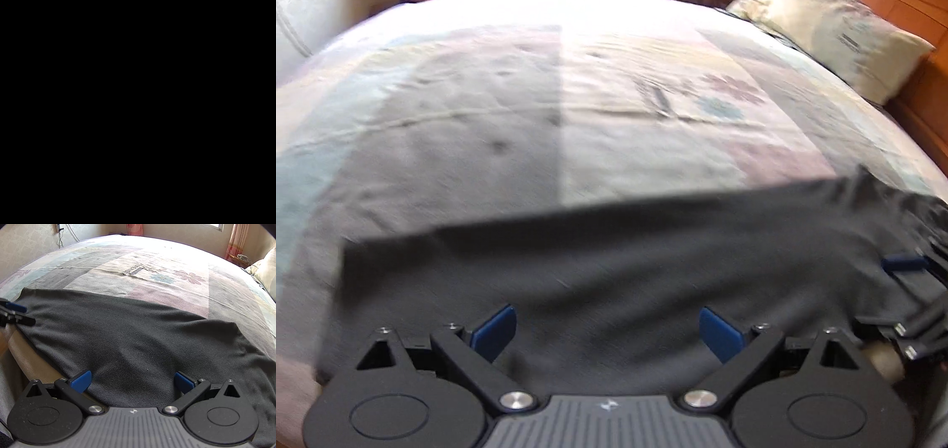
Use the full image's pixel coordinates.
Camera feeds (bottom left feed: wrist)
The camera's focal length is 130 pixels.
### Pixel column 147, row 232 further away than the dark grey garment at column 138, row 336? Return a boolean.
true

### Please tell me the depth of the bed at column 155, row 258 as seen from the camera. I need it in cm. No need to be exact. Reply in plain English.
The depth of the bed at column 155, row 258 is 43 cm.

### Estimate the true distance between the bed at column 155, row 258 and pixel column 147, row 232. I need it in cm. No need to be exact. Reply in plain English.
Between the bed at column 155, row 258 and pixel column 147, row 232, the distance is 217 cm.

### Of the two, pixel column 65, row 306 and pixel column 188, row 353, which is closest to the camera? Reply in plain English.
The nearer to the camera, of pixel column 65, row 306 and pixel column 188, row 353, is pixel column 188, row 353.

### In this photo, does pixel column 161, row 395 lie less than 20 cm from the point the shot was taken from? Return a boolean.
true

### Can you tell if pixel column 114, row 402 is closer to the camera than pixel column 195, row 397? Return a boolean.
false

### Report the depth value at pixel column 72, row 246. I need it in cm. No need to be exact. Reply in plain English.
Seen from the camera, pixel column 72, row 246 lies at a depth of 77 cm.

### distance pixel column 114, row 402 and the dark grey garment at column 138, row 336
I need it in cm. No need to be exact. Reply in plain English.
The segment joining pixel column 114, row 402 and the dark grey garment at column 138, row 336 has a length of 9 cm.

